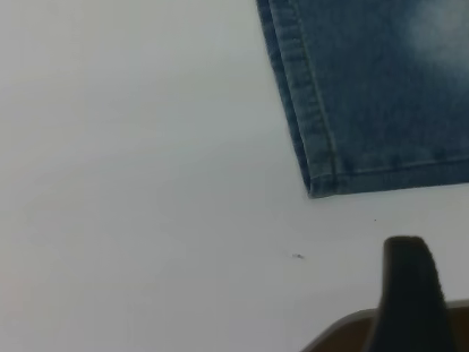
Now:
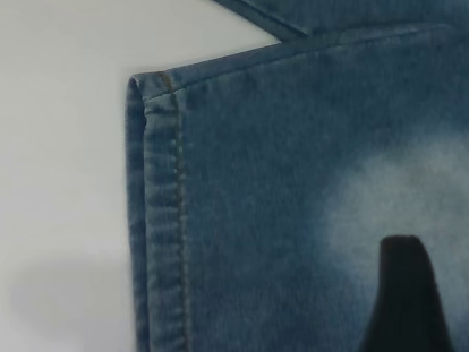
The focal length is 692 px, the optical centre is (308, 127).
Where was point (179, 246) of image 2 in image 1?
[306, 61]
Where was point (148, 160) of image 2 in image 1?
[275, 14]
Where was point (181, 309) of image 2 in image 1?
[315, 99]
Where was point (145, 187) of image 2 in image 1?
[276, 30]
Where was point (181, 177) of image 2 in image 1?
[299, 21]
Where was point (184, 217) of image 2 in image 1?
[305, 44]
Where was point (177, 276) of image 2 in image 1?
[308, 79]
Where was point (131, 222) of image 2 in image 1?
[270, 53]
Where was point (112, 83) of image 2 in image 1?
out of view
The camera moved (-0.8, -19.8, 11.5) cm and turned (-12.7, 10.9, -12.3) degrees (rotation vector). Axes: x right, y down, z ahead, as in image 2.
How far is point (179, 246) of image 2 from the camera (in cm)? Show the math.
Same point in image 1: (306, 61)
Lens distortion: small
With the camera's turn undone = (306, 61) rotated by (12.7, -10.9, 12.3) degrees = (202, -115)
Disparity in y = -115 - 246 = -361 px
Pixels from centre = -115 - 127 = -242 px
Depth = (focal length * move down - pixels from centre * move ahead) / disparity = (692 * (-19.8) - (-242) * 11.5) / (-361) = (-13701.6 - (-2783)) / (-361) = -10918.6 / (-361) = 30.2 cm
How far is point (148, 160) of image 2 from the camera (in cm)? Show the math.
Same point in image 1: (275, 14)
Lens distortion: small
With the camera's turn undone = (275, 14) rotated by (12.7, -10.9, 12.3) degrees = (179, -177)
Disparity in y = -177 - 160 = -337 px
Pixels from centre = -177 - 127 = -304 px
Depth = (focal length * move down - pixels from centre * move ahead) / disparity = (692 * (-19.8) - (-304) * 11.5) / (-337) = (-13701.6 - (-3496)) / (-337) = -10205.6 / (-337) = 30.3 cm
